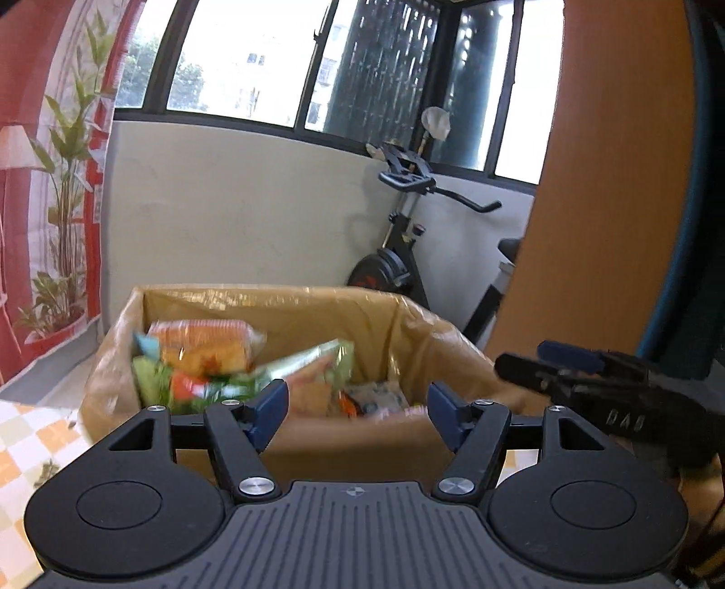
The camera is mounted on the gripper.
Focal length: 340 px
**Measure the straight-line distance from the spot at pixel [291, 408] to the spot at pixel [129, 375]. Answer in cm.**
roughly 10.5 cm

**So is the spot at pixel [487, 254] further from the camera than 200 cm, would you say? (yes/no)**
No

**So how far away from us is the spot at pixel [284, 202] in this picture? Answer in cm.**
About 151.4 cm.

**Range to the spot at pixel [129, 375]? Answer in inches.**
Somewhere near 6.6 in.

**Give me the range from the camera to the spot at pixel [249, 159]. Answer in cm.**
Somewhere near 135.6 cm.

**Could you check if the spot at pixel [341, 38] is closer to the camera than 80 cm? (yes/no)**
No

